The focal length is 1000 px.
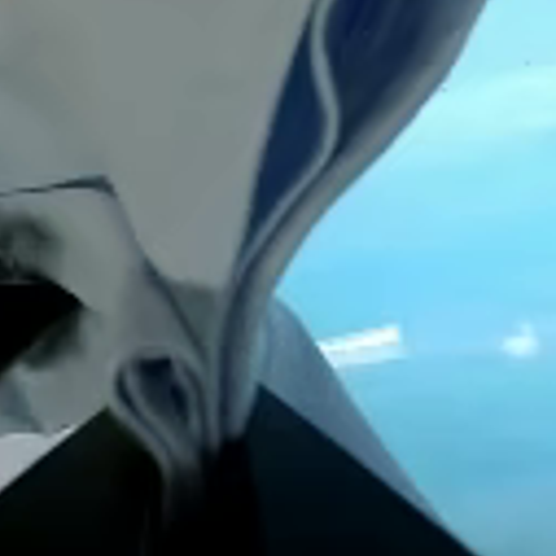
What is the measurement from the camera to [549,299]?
1.346 feet

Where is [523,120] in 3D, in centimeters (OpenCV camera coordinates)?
(9.5, -6.2, 40.2)

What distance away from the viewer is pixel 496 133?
40.6cm

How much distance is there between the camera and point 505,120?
40.4cm

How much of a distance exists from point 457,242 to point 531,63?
0.248 feet

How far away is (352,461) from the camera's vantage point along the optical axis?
128mm

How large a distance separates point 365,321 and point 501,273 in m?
0.060

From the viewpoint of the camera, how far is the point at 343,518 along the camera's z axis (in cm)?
11.2

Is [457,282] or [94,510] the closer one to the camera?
[94,510]

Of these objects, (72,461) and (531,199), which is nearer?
(72,461)

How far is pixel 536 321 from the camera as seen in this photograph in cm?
41.3

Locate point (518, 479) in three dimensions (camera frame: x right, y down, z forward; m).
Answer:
(0.098, 0.083, 0.426)

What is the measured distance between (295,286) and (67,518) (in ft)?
1.104

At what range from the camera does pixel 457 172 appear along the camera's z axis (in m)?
0.413

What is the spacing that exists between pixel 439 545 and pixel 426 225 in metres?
0.319

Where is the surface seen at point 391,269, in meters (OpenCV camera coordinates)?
(0.047, -0.004, 0.428)

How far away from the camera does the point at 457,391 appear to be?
0.427 metres

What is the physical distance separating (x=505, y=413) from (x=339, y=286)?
8.5 centimetres

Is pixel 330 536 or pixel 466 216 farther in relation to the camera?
pixel 466 216

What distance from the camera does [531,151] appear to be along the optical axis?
0.403 m

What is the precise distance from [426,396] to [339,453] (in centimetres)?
31.0
